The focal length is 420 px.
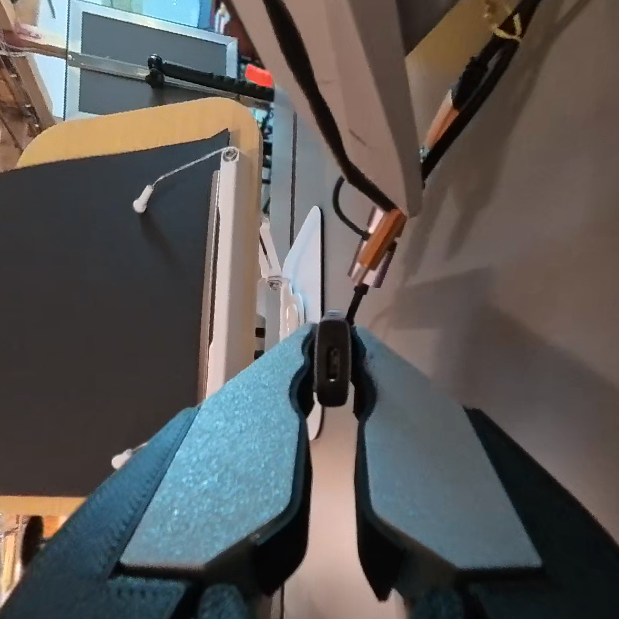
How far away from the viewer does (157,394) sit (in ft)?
1.03

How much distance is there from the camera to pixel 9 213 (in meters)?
0.42

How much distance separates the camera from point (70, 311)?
36.2 cm

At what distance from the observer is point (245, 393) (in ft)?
0.33

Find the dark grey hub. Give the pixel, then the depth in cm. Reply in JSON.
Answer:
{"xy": [333, 363], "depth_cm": 10.8}

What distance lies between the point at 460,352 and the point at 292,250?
354 millimetres

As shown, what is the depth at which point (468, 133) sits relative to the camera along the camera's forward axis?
7.81 inches

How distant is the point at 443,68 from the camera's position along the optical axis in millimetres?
228

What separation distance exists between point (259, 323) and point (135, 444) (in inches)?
15.22

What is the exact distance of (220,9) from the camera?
3.40 meters

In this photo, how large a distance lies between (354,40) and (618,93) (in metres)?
0.08

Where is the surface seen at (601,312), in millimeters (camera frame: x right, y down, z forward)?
(85, 2, 119)

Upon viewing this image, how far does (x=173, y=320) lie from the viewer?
1.086 feet

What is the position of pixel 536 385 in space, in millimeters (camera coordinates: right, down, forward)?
(78, 27, 137)
